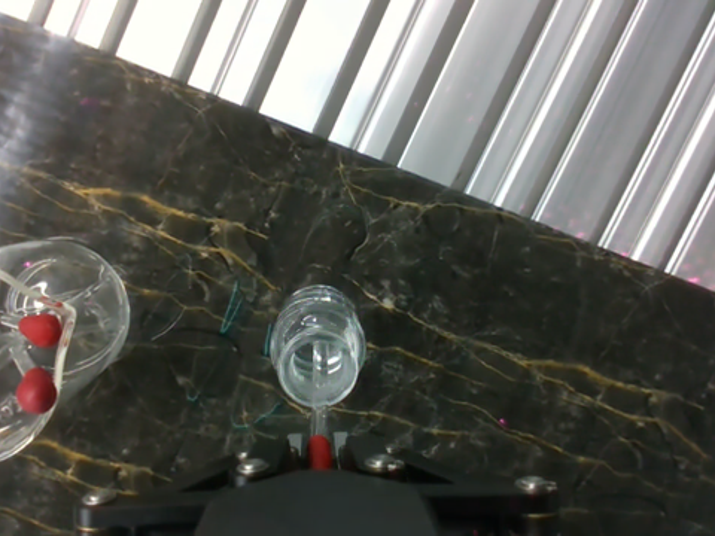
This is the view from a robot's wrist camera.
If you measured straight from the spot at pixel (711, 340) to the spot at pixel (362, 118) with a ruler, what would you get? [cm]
Approx. 22.6 centimetres.
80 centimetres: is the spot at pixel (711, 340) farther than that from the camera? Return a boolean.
False
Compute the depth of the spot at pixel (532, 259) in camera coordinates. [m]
Approx. 0.370 metres.
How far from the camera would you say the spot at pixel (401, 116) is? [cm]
Approx. 36.1 centimetres.
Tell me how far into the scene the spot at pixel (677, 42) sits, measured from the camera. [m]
Approx. 0.362 metres.
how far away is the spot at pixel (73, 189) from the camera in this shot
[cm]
Approx. 35.6 centimetres.
